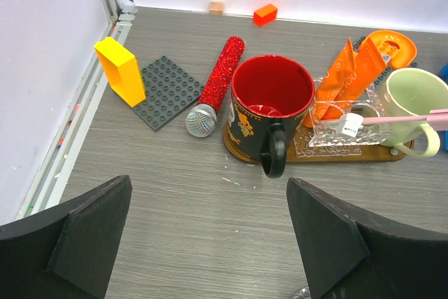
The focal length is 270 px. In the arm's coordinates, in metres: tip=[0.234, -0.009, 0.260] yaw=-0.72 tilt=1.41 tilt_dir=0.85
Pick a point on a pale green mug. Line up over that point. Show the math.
Pale green mug: pixel (415, 93)
Spot straight below the gripper: (208, 258)
Error right in the picture ≈ 0.308 m
Error up in the picture ≈ 0.217 m
Picture right, in the arm's axes = (cos(yaw), sin(yaw)) = (cos(-0.72), sin(-0.72)) = (0.752, -0.659)
Picture up, in the arm's axes = (-sin(yaw), cos(yaw)) = (0.659, 0.752)
Move = error right × picture right + error up × picture up = 0.308 × (0.752, -0.659) + 0.217 × (0.659, 0.752) = (0.375, -0.040) m
Goal = tip + move = (0.234, -0.009) + (0.375, -0.040) = (0.609, -0.049) m
Distance to move = √(0.375² + (-0.040)²) = 0.377 m
Already lined up (within 0.02 m)? 0.377 ≥ 0.02, so no
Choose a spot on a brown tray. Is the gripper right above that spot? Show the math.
Brown tray: pixel (374, 152)
Spot straight below the gripper: (208, 258)
Error right in the picture ≈ 0.258 m
Error up in the picture ≈ 0.149 m
Picture right, in the arm's axes = (cos(yaw), sin(yaw)) = (cos(-0.72), sin(-0.72)) = (0.752, -0.659)
Picture up, in the arm's axes = (-sin(yaw), cos(yaw)) = (0.659, 0.752)
Move = error right × picture right + error up × picture up = 0.258 × (0.752, -0.659) + 0.149 × (0.659, 0.752) = (0.292, -0.058) m
Goal = tip + move = (0.234, -0.009) + (0.292, -0.058) = (0.526, -0.067) m
Distance to move = √(0.292² + (-0.058)²) = 0.298 m
Lined up (within 0.02 m)? 0.298 ≥ 0.02, so no
